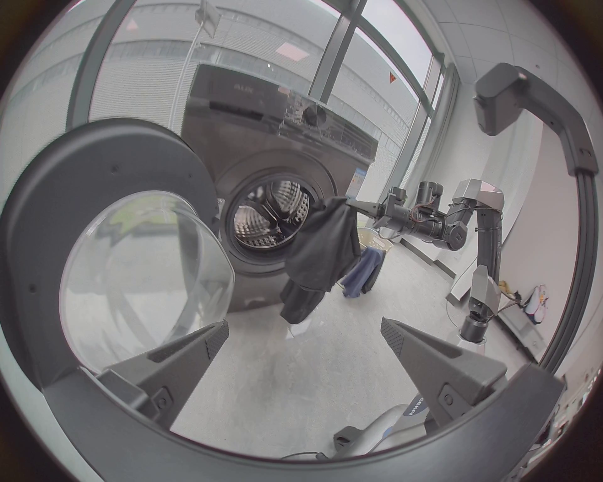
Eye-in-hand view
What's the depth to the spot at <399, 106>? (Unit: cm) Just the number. 131.1
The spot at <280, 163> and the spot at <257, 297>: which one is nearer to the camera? spot at <280, 163>
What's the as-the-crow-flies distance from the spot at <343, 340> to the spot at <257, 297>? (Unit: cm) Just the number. 47.7
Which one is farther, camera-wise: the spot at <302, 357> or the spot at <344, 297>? spot at <344, 297>
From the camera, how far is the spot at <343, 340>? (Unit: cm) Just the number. 72.4
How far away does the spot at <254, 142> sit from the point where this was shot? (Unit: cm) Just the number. 34.3
